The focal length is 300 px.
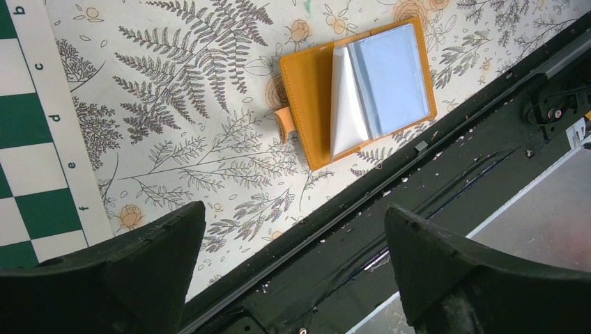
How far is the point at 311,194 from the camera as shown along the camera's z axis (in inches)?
11.92

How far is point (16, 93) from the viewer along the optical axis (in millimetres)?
215

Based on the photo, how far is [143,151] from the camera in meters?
0.25

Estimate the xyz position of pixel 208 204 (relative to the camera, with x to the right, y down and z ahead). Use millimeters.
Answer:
(-81, 32, 274)

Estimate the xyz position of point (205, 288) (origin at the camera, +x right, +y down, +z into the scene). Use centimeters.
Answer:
(-8.9, 11.5, 29.0)

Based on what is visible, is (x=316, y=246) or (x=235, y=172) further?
(x=316, y=246)

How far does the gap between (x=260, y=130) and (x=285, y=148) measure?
0.097 feet

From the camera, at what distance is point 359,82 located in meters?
0.28

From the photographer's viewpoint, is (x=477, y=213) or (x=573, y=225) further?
(x=573, y=225)

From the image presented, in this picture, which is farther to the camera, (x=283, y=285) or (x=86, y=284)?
(x=283, y=285)

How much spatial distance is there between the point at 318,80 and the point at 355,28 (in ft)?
0.22

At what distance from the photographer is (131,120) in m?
0.24

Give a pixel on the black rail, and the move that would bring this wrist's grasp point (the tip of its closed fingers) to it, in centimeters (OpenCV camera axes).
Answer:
[368,182], offset (7.9, -0.5, 17.4)

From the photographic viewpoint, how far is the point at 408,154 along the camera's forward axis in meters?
0.33

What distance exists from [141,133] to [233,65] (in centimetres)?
9.6

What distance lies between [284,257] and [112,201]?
0.549 ft

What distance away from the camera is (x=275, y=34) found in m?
0.26

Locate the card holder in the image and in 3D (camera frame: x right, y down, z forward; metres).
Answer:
[306, 91], at (0.008, -0.069, 0.261)

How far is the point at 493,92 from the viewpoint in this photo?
349 millimetres

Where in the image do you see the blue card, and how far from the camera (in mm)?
[390, 72], 289 mm
